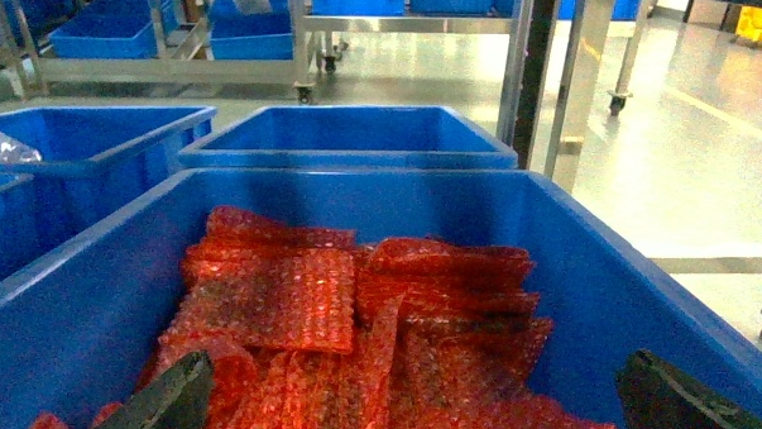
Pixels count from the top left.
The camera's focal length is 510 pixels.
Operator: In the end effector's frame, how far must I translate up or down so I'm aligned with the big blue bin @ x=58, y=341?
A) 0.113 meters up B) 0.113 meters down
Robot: B
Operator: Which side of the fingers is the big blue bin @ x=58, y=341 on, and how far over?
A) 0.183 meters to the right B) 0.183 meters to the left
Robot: B
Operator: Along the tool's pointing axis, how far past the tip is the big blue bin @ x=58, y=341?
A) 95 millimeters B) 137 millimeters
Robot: B
